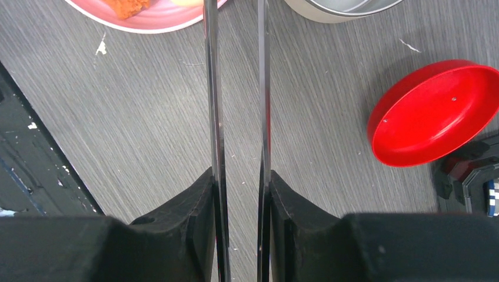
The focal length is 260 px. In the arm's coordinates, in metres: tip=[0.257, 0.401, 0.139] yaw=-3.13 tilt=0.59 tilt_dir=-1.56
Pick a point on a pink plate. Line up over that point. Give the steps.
Pink plate: at (167, 17)
Spot straight below the gripper: (242, 128)
Offset right in the image ≈ -0.065 m
Offset up in the image ≈ 0.103 m
Image right, in the arm's axes = (cos(yaw), sin(yaw)) = (cos(-3.13), sin(-3.13)) = (-1.000, -0.012)
Image up, in the arm's axes = (-sin(yaw), cos(yaw)) = (0.012, -1.000)
Move = offset right * image right + offset up * image up = -0.065 * (-1.000, -0.012) + 0.103 * (0.012, -1.000) = (0.066, -0.102) m
New position = tip + move = (0.257, 0.401) + (0.066, -0.102) = (0.323, 0.299) m
Distance to move = sqrt(0.066^2 + (-0.102)^2) = 0.121 m
Already lined up (within 0.02 m)? 0.121 >= 0.02, so no
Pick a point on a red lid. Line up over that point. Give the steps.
Red lid: at (437, 108)
Spot straight below the gripper: (242, 128)
Offset right in the image ≈ 0.191 m
Offset up in the image ≈ 0.024 m
Image right, in the arm's axes = (cos(yaw), sin(yaw)) = (cos(-3.13), sin(-3.13)) = (-1.000, -0.012)
Image up, in the arm's axes = (-sin(yaw), cos(yaw)) = (0.012, -1.000)
Move = offset right * image right + offset up * image up = 0.191 * (-1.000, -0.012) + 0.024 * (0.012, -1.000) = (-0.191, -0.026) m
New position = tip + move = (0.257, 0.401) + (-0.191, -0.026) = (0.066, 0.375) m
Distance to move = sqrt((-0.191)^2 + (-0.026)^2) = 0.193 m
Already lined up (within 0.02 m)? 0.193 >= 0.02, so no
